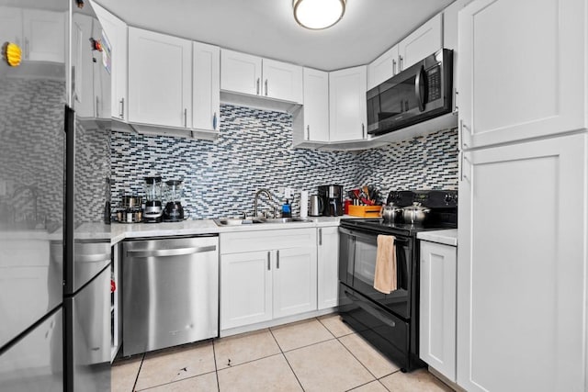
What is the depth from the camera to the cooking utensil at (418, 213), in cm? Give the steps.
Edges: (402, 210), (430, 210)
Actual size across the line of sight ≈ 21.4 cm
Apparent size = 430 − 402 = 28 px
Focal length ≈ 270 px
Distance from the camera = focal length × actual size / apparent size = 270 × 21.4 / 28 = 206.4 cm
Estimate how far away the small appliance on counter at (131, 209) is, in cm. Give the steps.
Edges: (129, 195), (129, 223)
Actual size across the line of sight ≈ 23.7 cm
Apparent size = 223 − 195 = 28 px
Distance from the camera = focal length × actual size / apparent size = 270 × 23.7 / 28 = 228.5 cm
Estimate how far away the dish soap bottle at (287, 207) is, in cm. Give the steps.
Edges: (286, 198), (286, 217)
Actual size across the line of sight ≈ 20.4 cm
Apparent size = 217 − 198 = 19 px
Distance from the camera = focal length × actual size / apparent size = 270 × 20.4 / 19 = 289.9 cm
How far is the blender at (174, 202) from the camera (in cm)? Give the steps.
Edges: (173, 179), (173, 221)
Actual size across the line of sight ≈ 37.5 cm
Apparent size = 221 − 179 = 42 px
Distance from the camera = focal length × actual size / apparent size = 270 × 37.5 / 42 = 241.1 cm
